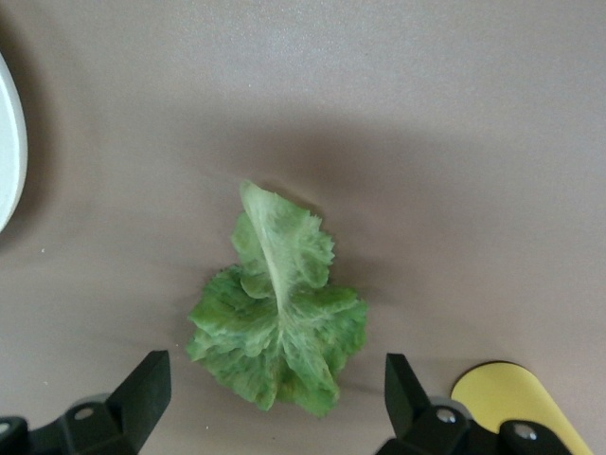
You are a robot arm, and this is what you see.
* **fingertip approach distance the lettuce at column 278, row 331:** 2.9 in
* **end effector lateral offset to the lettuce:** left 0.2 in
